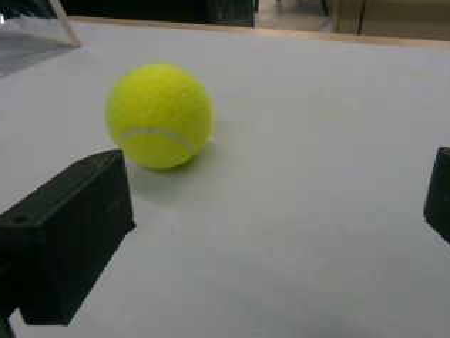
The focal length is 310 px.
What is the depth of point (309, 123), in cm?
24.5
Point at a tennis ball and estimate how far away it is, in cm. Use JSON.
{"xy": [158, 110], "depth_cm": 17.1}
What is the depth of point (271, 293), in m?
0.14
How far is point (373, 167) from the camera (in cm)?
19.8
